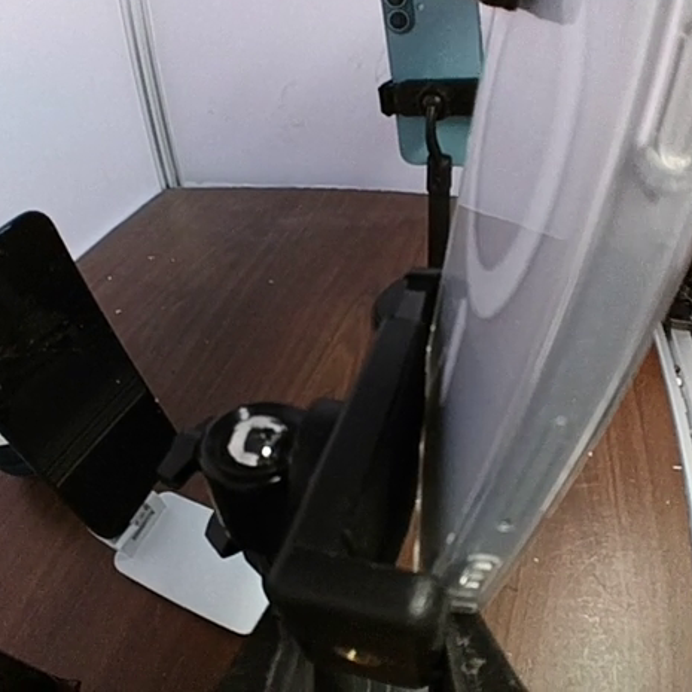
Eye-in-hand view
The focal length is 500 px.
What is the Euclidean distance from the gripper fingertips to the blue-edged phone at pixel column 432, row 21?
351 mm
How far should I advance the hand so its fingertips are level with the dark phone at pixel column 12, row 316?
92 mm
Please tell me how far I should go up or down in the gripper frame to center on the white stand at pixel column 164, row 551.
143 mm down
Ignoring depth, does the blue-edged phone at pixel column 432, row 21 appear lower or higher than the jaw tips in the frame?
higher
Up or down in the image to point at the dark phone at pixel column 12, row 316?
up
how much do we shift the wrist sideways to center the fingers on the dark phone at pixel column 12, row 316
142 mm left
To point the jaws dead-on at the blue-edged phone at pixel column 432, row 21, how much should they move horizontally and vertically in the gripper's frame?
43 mm right; 174 mm up
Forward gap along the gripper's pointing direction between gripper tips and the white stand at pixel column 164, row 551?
139 mm
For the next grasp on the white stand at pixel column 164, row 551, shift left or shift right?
left
